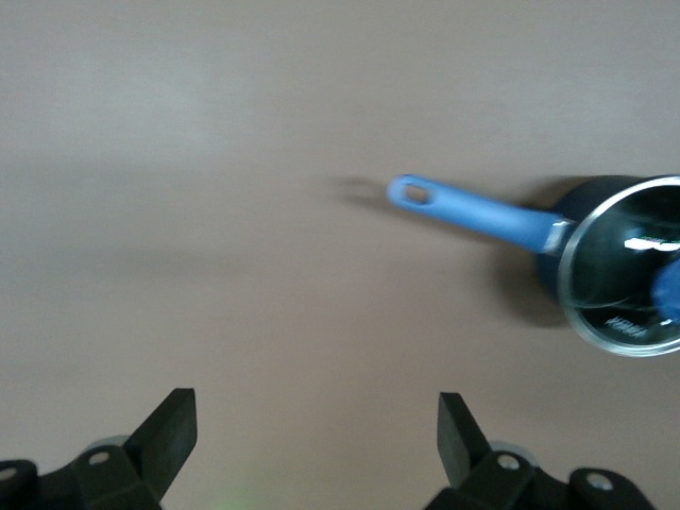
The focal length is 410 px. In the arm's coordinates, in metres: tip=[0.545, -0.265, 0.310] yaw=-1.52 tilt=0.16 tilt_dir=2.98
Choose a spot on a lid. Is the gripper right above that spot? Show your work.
Lid: pixel (619, 275)
Where the gripper would land: (343, 247)
Offset right in the image: about 0.269 m
Offset up in the image: about -0.014 m
Image right, in the arm's axes = (cos(yaw), sin(yaw)) = (cos(-1.52), sin(-1.52)) = (0.051, -0.999)
Image up, in the arm's axes = (-sin(yaw), cos(yaw)) = (0.999, 0.051)
Move = offset right * image right + offset up * image up = 0.269 * (0.051, -0.999) + (-0.014) * (0.999, 0.051) = (0.000, -0.269) m
Goal = tip + move = (0.545, -0.265) + (0.000, -0.269) = (0.545, -0.534) m
Length of the move = sqrt(0.000^2 + (-0.269)^2) = 0.269 m
Lined up (within 0.02 m)? 0.269 >= 0.02, so no
